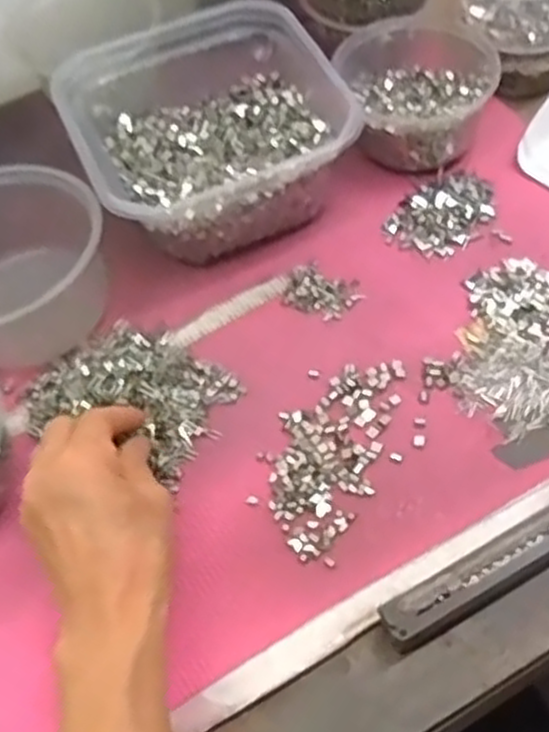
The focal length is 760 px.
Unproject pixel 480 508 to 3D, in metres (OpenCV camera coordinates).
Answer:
(0.117, 0.081, 0.417)

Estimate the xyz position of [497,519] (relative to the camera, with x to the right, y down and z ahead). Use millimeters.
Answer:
(124, 85, 406)

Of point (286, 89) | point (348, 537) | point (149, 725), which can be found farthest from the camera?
point (286, 89)

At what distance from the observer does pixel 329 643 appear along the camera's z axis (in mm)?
388

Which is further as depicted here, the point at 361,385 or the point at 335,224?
the point at 335,224

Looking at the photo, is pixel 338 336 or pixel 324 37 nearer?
pixel 338 336

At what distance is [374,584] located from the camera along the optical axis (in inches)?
15.74

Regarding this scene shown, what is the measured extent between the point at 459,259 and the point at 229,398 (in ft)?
0.60

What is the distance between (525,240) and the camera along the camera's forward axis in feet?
1.71

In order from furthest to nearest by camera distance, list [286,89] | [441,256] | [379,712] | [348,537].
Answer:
[286,89] > [441,256] > [348,537] > [379,712]

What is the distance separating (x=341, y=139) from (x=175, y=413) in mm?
201

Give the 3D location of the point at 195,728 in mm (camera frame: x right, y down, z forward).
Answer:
(-40, 181, 370)

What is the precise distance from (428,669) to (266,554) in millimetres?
108

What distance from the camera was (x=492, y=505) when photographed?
1.367ft

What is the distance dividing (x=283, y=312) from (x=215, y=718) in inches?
10.21

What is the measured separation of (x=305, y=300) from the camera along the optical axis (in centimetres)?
51.9

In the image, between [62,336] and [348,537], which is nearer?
[348,537]

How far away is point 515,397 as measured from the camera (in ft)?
1.48

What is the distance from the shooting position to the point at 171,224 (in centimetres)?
51.0

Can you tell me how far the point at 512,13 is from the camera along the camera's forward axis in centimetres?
59.1

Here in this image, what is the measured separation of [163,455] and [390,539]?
5.68 inches

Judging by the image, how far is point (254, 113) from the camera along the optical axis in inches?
23.37

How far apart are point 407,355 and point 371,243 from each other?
9.9cm
